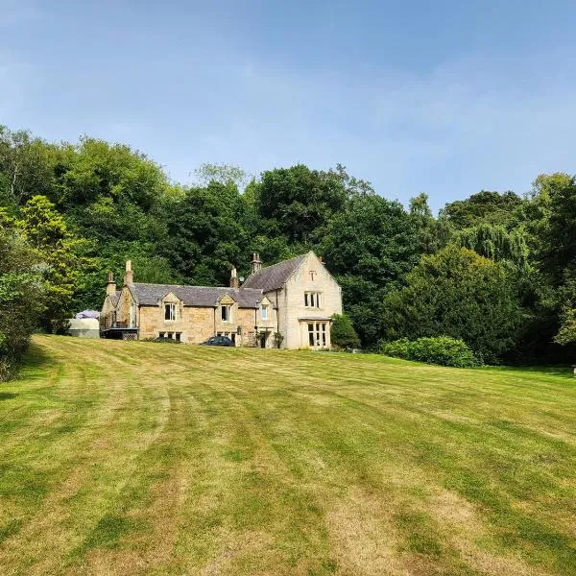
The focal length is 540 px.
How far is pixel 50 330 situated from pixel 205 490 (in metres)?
54.4

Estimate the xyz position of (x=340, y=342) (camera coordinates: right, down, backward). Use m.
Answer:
(5.51, 5.72, -56.78)

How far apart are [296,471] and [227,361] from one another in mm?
24582

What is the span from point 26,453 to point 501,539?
8229 millimetres

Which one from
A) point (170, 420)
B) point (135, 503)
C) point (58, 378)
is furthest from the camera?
point (58, 378)

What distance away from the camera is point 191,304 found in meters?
55.2

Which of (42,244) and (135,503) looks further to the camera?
(42,244)

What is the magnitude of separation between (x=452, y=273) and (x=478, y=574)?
43863 mm

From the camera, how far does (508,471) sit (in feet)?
30.0

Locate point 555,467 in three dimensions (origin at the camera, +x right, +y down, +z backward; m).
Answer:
(4.68, 3.13, -9.43)

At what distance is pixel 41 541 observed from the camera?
21.9ft

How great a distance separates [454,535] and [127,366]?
24.8 m

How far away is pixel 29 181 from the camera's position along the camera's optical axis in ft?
256

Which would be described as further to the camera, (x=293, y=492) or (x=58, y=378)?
(x=58, y=378)

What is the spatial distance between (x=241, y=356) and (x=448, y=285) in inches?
792

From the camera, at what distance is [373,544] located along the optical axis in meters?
6.64

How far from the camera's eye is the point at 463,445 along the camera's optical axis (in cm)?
1063

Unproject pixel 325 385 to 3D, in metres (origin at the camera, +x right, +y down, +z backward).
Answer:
(1.38, 3.54, -19.56)

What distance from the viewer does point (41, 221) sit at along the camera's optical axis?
54781mm

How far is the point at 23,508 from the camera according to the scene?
759 cm

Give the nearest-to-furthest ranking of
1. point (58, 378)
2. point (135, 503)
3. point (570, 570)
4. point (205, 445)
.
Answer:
point (570, 570)
point (135, 503)
point (205, 445)
point (58, 378)

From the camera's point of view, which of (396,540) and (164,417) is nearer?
(396,540)

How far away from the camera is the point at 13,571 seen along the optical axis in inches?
238
